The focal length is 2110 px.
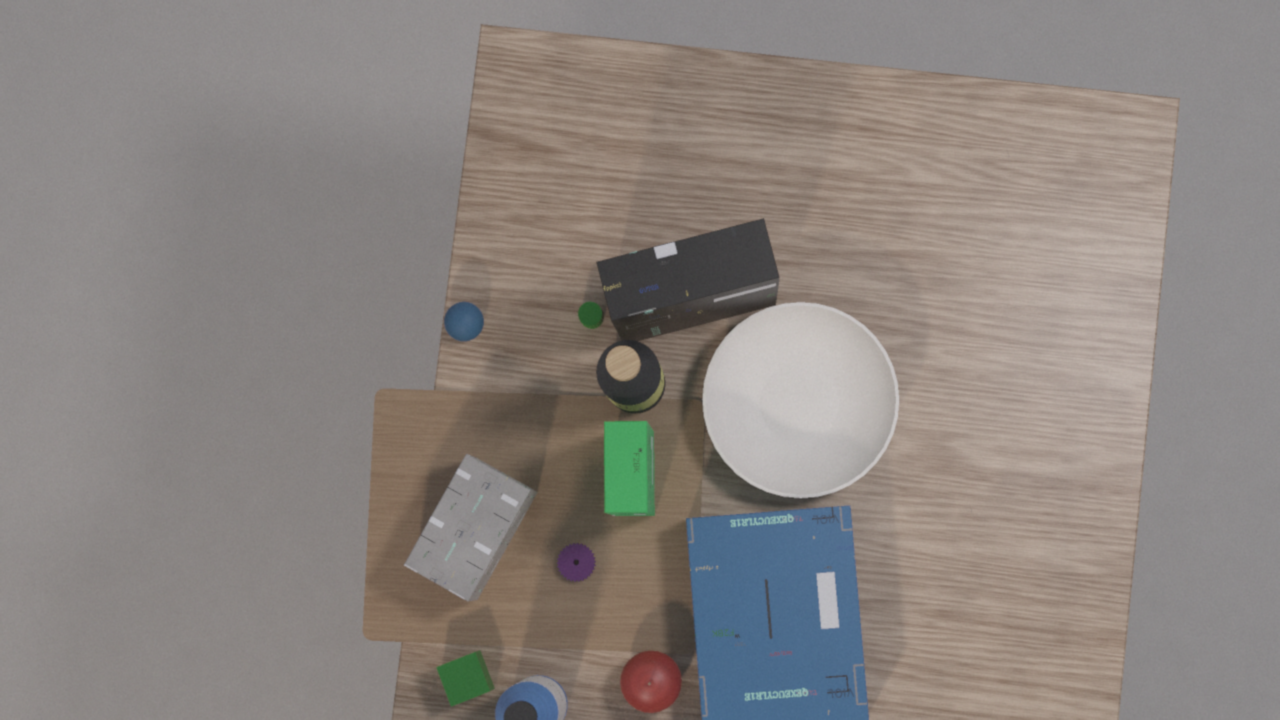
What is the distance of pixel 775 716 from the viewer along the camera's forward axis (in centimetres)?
201.2

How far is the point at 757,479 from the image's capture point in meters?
2.057

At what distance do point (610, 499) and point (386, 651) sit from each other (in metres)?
1.182

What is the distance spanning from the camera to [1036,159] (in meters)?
2.113

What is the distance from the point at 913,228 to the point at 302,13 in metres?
1.327

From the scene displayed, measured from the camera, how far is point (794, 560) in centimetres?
202.5

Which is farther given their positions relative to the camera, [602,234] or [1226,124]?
[1226,124]

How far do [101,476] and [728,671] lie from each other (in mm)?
1371

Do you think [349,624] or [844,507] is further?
[349,624]

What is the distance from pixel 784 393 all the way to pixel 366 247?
1142 mm

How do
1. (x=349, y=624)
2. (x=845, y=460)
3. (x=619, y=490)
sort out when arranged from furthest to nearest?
1. (x=349, y=624)
2. (x=845, y=460)
3. (x=619, y=490)

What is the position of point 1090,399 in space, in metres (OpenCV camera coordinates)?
(0.445, 0.039, 2.088)

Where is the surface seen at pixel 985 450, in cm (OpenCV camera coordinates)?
(34.2, 8.9, 208.8)

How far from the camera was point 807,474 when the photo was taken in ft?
6.809

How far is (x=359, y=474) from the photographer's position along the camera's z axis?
3.054 meters

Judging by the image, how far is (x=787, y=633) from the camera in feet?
6.623

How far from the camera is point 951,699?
6.783 feet
